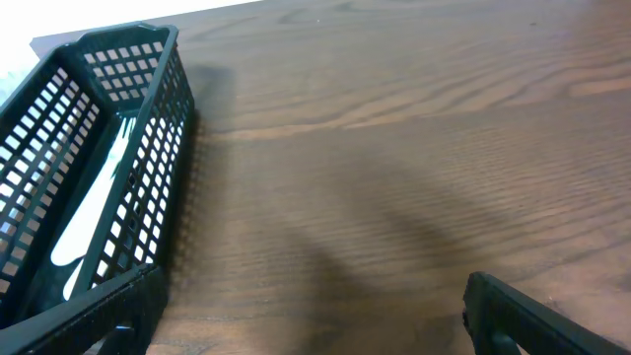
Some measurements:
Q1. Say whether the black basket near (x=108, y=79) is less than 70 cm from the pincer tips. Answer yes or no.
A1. Yes

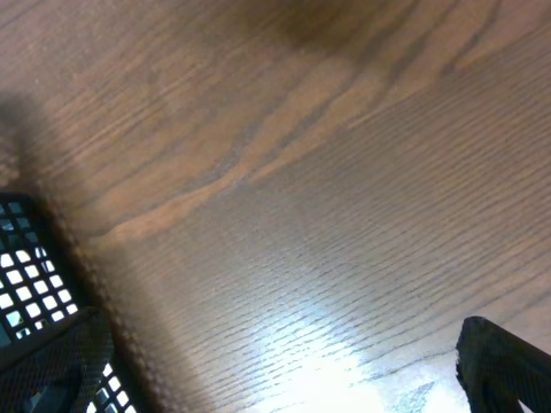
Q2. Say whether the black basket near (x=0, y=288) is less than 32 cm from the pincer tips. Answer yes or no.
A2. Yes

